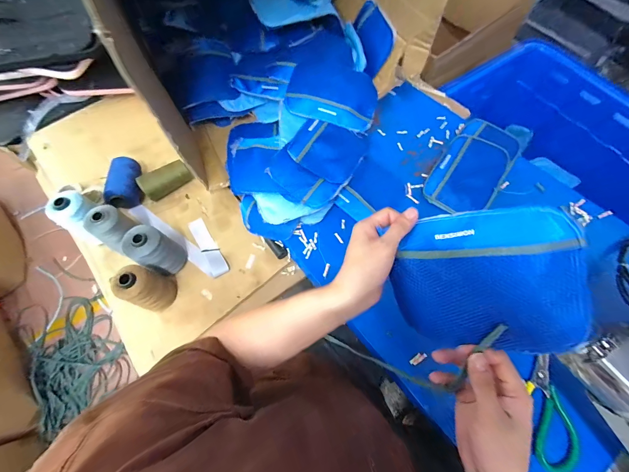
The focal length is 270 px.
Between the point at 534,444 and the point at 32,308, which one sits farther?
the point at 32,308

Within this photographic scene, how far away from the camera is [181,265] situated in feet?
1.825

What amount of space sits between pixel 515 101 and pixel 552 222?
136.5 cm

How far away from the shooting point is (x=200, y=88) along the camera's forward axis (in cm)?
65.0

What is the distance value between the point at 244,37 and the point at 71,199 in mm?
534

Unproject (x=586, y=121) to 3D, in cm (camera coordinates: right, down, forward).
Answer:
(102.1, -42.9, 102.3)

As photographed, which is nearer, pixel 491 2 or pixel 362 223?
pixel 362 223

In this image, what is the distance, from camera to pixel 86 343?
1198 mm

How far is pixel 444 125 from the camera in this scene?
68.8 cm

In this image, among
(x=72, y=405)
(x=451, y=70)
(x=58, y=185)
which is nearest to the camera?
(x=58, y=185)

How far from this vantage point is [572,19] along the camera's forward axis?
166.7 cm

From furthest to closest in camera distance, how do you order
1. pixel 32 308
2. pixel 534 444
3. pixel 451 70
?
pixel 451 70
pixel 32 308
pixel 534 444

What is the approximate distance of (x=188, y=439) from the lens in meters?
0.181

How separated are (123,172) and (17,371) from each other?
1.113 m

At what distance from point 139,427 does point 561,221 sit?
1.214ft

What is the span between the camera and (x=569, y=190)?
23.13 inches

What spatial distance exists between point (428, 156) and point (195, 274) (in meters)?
0.585

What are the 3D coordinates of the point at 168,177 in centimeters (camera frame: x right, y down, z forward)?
(-33.5, -13.4, 62.4)

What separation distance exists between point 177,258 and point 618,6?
8.088 feet

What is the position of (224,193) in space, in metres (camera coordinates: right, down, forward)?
(-0.215, -0.102, 0.649)

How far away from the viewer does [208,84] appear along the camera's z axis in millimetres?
652

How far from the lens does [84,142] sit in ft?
2.338

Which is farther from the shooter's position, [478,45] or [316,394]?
[478,45]
